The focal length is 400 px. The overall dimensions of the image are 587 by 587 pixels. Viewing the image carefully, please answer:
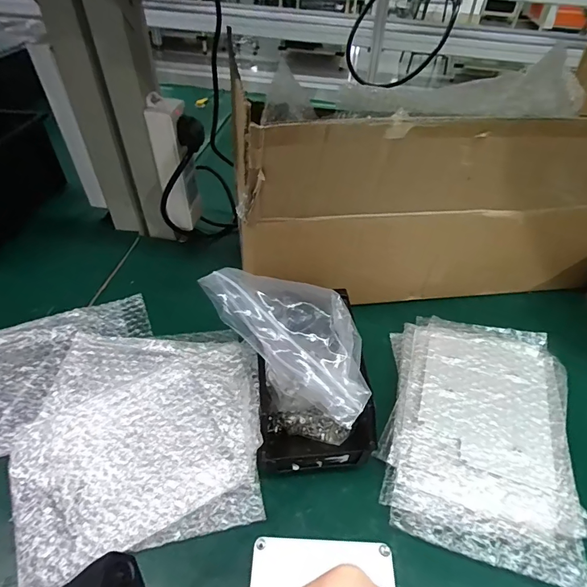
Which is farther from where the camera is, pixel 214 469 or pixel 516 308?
pixel 516 308

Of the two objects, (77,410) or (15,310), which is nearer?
(77,410)

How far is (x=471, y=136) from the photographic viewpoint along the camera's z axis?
34.8cm

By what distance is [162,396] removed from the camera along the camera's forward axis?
405 mm

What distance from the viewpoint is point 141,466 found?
363 millimetres

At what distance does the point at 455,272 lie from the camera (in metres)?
0.514

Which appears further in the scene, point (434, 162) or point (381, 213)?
point (381, 213)

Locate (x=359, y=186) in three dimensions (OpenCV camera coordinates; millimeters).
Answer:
(63, -103, 378)

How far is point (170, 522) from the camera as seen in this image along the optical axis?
0.338m

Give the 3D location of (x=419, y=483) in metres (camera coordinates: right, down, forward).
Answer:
(0.114, 0.171, 0.363)

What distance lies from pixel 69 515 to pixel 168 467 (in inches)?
3.28

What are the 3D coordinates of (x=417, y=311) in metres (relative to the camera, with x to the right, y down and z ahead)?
(0.170, 0.024, 0.542)

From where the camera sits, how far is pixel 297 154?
0.331 metres

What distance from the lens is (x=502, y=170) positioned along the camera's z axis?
1.259 feet

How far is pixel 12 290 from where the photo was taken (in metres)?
0.545

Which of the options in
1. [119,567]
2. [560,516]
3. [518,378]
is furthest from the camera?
[518,378]

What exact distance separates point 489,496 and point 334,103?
17.08 inches

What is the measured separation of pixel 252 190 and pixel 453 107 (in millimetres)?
276

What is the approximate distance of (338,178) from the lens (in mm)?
365

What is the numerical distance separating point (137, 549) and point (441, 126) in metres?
0.430

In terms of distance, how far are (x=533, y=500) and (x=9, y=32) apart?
1.204 meters

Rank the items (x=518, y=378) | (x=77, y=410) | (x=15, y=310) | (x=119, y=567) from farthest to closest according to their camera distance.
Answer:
(x=15, y=310) → (x=518, y=378) → (x=77, y=410) → (x=119, y=567)

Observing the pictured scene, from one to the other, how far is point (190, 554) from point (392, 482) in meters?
0.183
